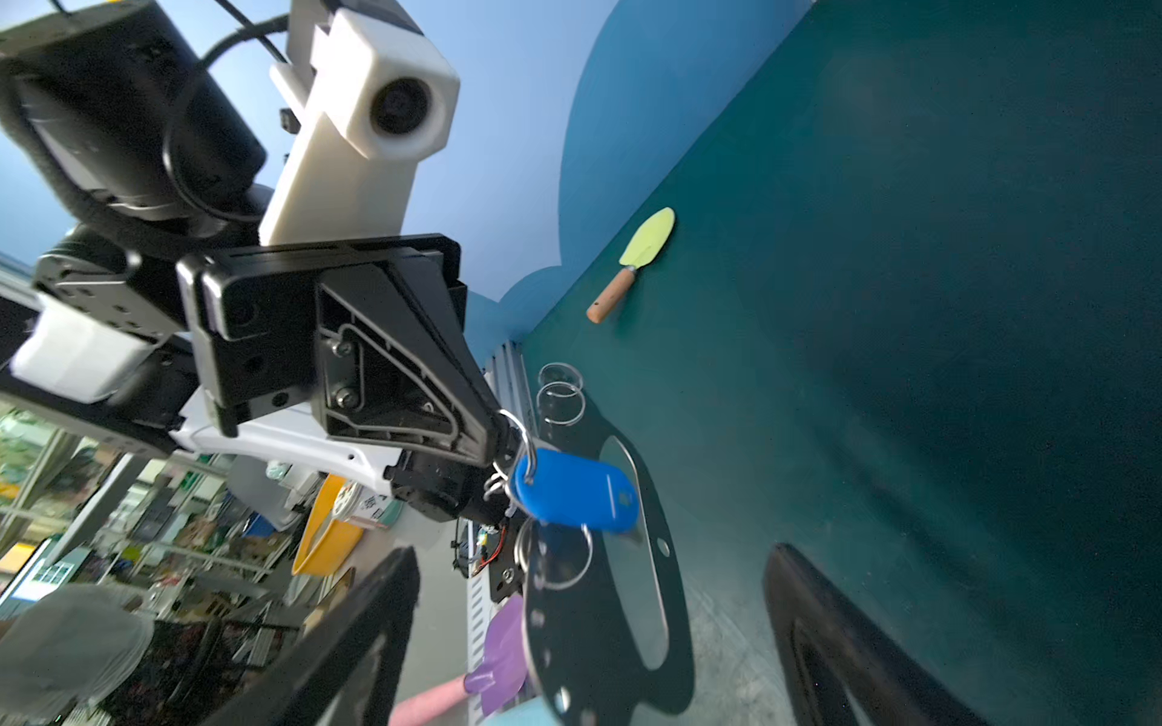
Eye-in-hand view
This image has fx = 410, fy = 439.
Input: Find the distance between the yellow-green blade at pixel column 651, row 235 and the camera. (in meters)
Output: Somewhere near 0.573 meters.
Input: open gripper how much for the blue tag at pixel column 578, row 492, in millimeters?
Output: Looks like 19 millimeters.
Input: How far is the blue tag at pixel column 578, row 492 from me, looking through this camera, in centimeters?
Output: About 11.9 centimeters from the camera.
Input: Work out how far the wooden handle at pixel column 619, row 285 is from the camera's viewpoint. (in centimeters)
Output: Roughly 53.8 centimeters.
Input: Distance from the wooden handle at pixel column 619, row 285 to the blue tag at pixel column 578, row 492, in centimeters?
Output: About 43.4 centimeters.
